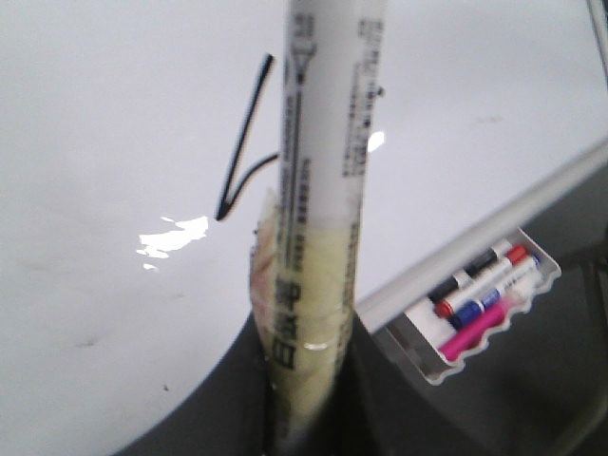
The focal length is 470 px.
So how far away from us is the spot at [339, 423] in this picture?
Roughly 9.1 centimetres
Compare the depth of the spot at [457, 432] and the spot at [389, 52]; which is closer to the camera?
The spot at [457, 432]
Compare the depth of the spot at [347, 228] and the spot at [114, 397]. Which is farther?
The spot at [114, 397]
Quick one: depth of the spot at [82, 381]?
Roughly 18.3 centimetres
What is the depth value of the spot at [523, 197]?
Roughly 34.6 centimetres
Please give distance of the spot at [389, 52] from the spot at [339, 423].
Roughly 23.0 centimetres
